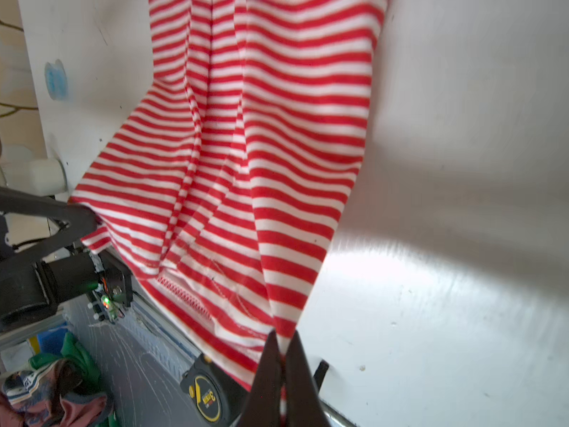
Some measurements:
distance camera point (179, 171)
Report lengths in centimetres.
=> 18.2
Depth reading at point (529, 193), in centimetres?
=> 10.3
Relative to the camera, is point (110, 188) farther off than point (97, 267)?
=> No.
Please compute the straight-line distance between point (537, 118) and point (179, 171). Report lengths in centimetres.
=> 20.2
How far does point (49, 176) lie from the point of view of this shot, in centimetres?
=> 43.7
Point (190, 147) vs point (537, 118): is the first one nearer the camera?
=> No.
